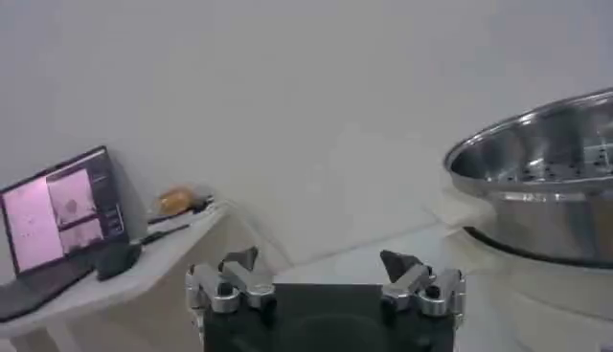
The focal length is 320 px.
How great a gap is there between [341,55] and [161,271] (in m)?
0.533

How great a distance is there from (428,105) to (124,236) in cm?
77.8

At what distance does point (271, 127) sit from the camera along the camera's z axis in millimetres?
728

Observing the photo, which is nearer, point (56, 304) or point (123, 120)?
point (56, 304)

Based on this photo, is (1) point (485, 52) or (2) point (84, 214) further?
(2) point (84, 214)

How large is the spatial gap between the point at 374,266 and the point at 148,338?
71.7 centimetres

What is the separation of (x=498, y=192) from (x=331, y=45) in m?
0.486

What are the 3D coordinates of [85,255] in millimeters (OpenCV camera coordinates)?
(-546, 198, 782)

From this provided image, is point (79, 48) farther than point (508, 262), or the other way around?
point (79, 48)

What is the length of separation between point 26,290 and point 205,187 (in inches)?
17.00

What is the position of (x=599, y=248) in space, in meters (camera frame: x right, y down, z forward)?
(0.221, 0.054, 0.236)

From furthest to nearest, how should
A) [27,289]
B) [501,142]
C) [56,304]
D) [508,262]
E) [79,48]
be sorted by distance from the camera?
[79,48] → [27,289] → [56,304] → [501,142] → [508,262]

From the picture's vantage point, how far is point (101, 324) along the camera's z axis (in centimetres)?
93.8

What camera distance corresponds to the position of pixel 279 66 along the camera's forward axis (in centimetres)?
69.1

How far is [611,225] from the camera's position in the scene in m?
0.225

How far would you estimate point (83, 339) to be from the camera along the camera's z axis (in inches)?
37.84

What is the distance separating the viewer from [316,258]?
2.595 feet

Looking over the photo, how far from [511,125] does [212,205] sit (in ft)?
2.003

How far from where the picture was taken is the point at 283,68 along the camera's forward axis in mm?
690

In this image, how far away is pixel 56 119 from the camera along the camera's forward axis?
82.0cm

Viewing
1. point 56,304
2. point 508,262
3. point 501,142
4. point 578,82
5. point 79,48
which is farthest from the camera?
point 79,48

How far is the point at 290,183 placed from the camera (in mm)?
754

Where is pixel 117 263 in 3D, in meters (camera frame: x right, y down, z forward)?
(-0.337, 0.157, 0.565)
